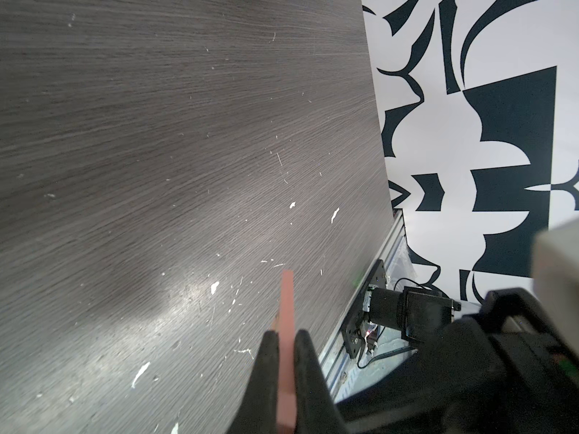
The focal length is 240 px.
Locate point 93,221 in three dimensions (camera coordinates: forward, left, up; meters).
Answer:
(0.149, 0.123, -0.002)

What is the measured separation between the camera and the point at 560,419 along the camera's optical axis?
0.248 feet

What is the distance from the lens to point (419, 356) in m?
0.100

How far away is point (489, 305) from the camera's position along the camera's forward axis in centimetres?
11.0

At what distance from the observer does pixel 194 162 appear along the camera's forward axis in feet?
0.664

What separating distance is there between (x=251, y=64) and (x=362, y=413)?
0.276m

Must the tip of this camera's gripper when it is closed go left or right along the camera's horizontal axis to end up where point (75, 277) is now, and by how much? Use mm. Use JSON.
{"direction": "left", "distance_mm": 125}

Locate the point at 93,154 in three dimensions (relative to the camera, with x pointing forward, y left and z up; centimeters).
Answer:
(14.8, 12.3, 3.7)

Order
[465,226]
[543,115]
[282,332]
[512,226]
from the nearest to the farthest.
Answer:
[282,332] < [543,115] < [512,226] < [465,226]

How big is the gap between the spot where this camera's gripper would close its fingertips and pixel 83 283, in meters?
0.133

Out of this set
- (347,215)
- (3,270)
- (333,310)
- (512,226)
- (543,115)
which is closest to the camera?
(3,270)

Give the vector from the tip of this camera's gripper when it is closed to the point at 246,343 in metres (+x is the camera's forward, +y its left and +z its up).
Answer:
(0.153, 0.041, -0.072)

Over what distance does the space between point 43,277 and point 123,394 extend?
9.0 cm

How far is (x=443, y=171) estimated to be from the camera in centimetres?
59.5

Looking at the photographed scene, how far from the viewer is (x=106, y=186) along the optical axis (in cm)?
15.4

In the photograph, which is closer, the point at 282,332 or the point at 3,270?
the point at 282,332

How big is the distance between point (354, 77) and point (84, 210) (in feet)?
1.545

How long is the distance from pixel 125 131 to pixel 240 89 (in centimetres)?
11.9

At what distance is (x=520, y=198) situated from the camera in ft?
1.753

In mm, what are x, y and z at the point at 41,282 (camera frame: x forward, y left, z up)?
(131, 138, -34)

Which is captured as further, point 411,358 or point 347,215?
point 347,215

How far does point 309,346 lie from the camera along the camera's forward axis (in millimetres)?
86

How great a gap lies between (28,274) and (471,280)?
83.3 centimetres

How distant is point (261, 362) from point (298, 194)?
25.1 cm

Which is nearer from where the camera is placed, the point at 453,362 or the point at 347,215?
the point at 453,362

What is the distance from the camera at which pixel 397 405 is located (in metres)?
0.093

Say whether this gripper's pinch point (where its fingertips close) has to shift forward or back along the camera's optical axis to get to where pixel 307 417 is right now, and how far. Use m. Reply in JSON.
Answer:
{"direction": "back", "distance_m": 0.037}
